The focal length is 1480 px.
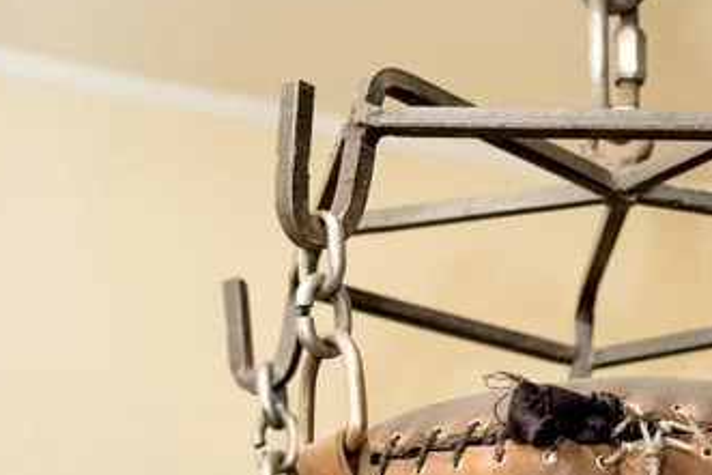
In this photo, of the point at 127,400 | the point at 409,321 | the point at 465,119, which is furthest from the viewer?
the point at 127,400

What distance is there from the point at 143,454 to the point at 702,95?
0.80 meters

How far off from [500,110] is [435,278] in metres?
0.81

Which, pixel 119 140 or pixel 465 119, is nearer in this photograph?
pixel 465 119

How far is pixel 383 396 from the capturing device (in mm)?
1634

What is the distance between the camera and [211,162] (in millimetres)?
1609

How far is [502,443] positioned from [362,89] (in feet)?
0.78

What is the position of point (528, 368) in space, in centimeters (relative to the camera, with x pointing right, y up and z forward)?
(20, -15, 170)

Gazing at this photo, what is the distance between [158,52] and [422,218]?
0.51 m

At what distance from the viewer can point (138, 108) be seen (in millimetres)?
1594

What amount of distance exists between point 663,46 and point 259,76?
501 mm

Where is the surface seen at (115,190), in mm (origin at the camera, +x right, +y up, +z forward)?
(-250, 49, 1563)

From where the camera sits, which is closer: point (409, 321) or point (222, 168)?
point (409, 321)

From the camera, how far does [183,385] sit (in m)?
1.54

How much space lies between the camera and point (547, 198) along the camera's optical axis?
1241 millimetres

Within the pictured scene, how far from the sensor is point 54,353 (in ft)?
4.88

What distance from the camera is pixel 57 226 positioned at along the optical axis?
1.52 metres

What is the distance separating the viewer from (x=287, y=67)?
5.44 ft

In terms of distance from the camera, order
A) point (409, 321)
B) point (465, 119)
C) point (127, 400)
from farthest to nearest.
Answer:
point (127, 400)
point (409, 321)
point (465, 119)

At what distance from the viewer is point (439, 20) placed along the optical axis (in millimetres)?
1696

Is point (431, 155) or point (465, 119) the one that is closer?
point (465, 119)

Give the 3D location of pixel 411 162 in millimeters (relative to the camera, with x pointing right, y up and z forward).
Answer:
(64, 86, 1698)

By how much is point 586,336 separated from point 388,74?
1.88 ft
